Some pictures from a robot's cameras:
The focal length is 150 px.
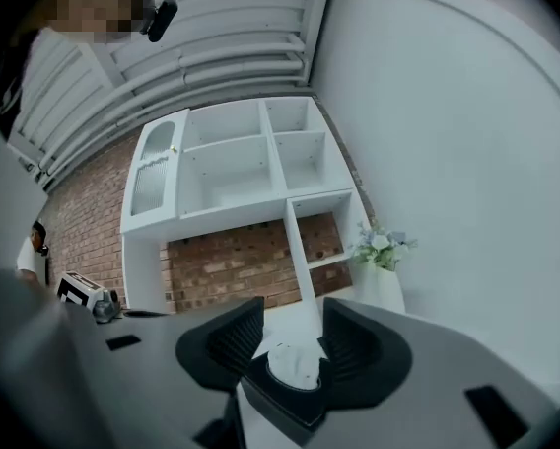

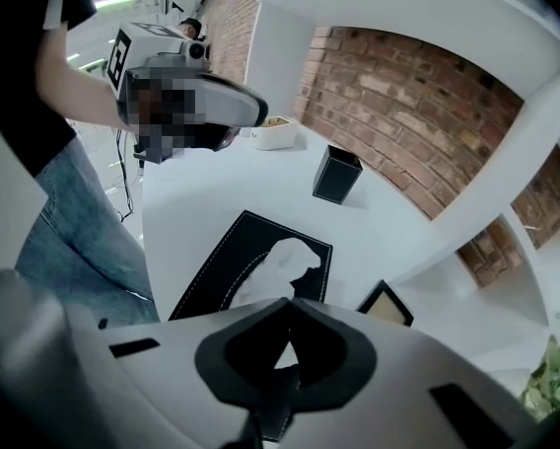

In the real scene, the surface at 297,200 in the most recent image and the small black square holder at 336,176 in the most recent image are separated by 0.11 m, point to point.
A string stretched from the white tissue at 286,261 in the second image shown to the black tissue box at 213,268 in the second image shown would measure 0.07 m.
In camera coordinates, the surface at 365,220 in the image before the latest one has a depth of 0.52 m.
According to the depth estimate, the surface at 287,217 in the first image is 0.60 m from the camera.
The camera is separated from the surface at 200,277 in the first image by 0.72 m.
